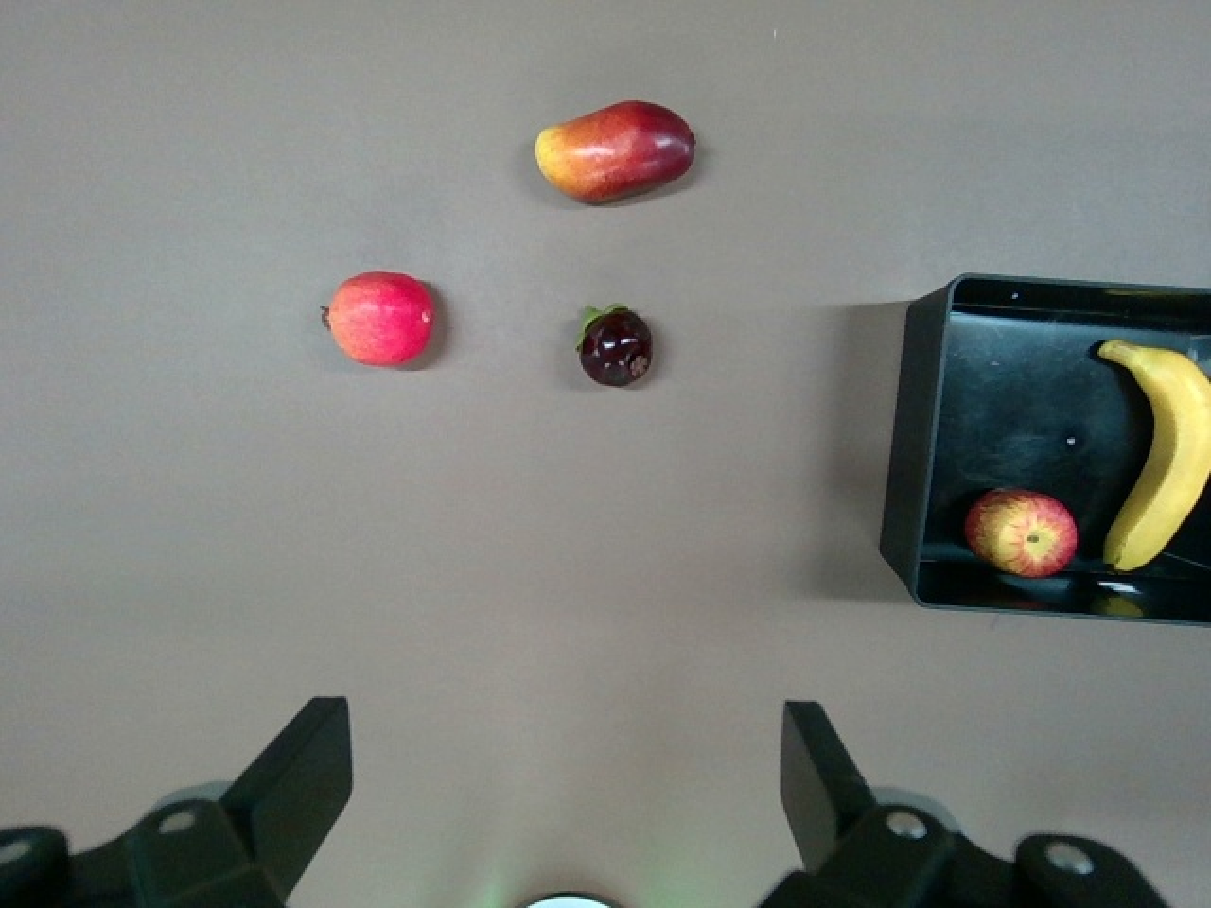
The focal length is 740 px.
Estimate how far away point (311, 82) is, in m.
0.60
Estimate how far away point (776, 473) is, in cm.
63.0
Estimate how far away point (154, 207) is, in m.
0.61
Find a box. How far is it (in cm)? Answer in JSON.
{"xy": [1007, 401], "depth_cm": 61.5}
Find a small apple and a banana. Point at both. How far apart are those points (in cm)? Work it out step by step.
Small apple: pixel (1018, 528), depth: about 56.4 cm
Banana: pixel (1175, 386), depth: about 57.3 cm
Difference across the image: about 17.1 cm
Depth difference = 57.3 - 56.4 = 0.9 cm
Straight-line distance = sqrt(difference across the image^2 + depth difference^2) = sqrt(17.1^2 + 0.9^2) = 17.1 cm
